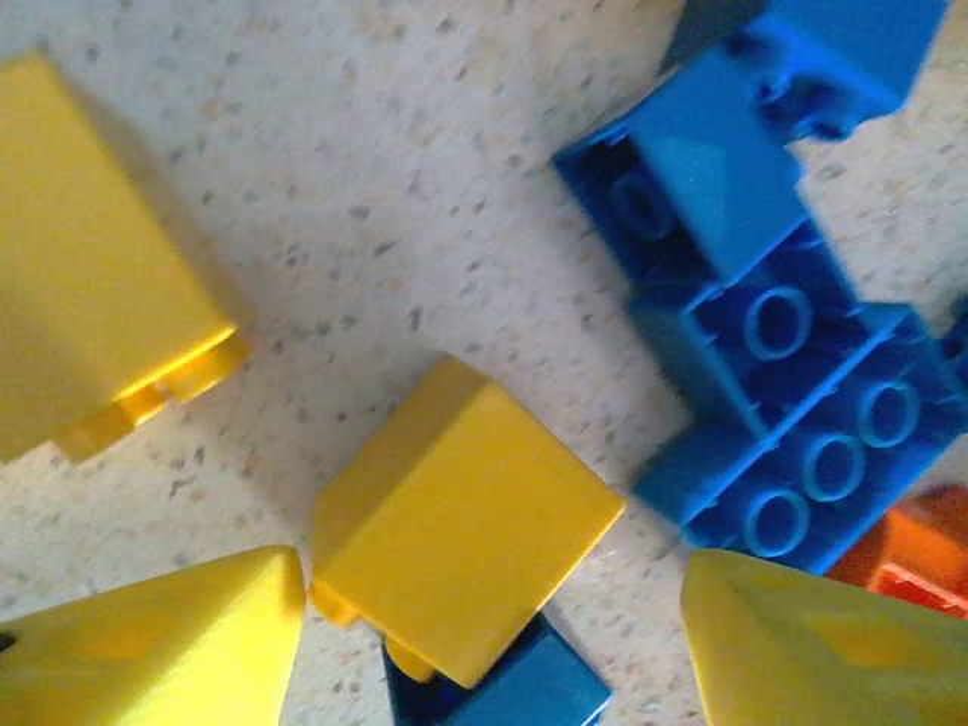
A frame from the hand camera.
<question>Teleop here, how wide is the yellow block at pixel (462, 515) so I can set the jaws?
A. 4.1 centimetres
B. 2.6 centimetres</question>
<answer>A.</answer>
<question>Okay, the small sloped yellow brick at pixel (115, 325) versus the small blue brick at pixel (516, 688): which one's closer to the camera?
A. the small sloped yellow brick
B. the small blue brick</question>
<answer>A.</answer>
